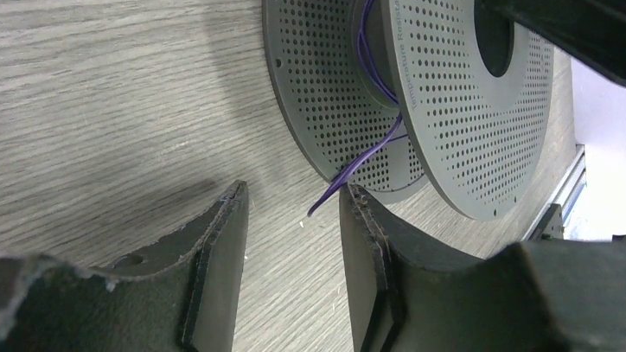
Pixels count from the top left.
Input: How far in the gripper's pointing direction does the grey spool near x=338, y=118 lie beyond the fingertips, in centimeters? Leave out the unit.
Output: 5.6
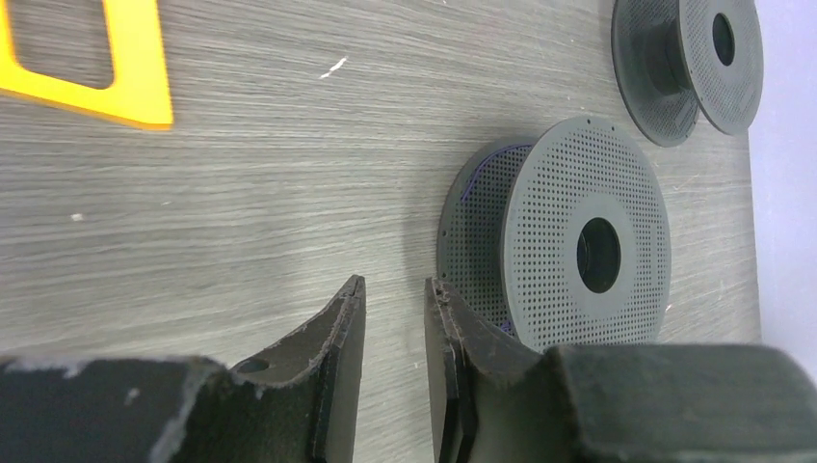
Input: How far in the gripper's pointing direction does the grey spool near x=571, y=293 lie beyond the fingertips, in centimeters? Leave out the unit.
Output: 6.4
